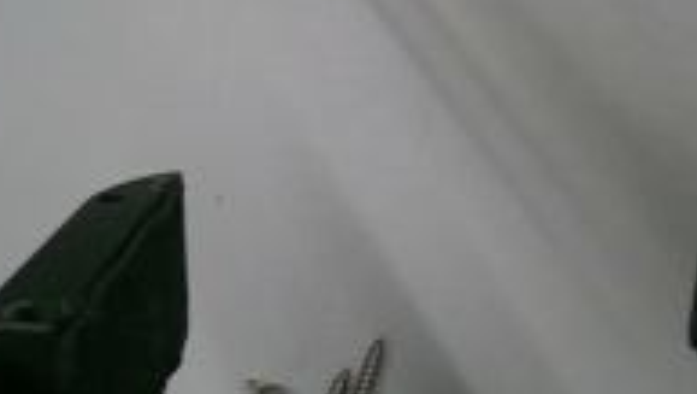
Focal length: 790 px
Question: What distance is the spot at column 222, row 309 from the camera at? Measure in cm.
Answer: 15 cm

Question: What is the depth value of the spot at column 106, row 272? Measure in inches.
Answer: 3 in

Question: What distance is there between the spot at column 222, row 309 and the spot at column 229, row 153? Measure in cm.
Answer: 3 cm

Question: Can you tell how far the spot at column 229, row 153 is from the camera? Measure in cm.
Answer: 16 cm

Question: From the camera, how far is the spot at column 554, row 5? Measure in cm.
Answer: 17 cm

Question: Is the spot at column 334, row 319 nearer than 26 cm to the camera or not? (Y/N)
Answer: Y

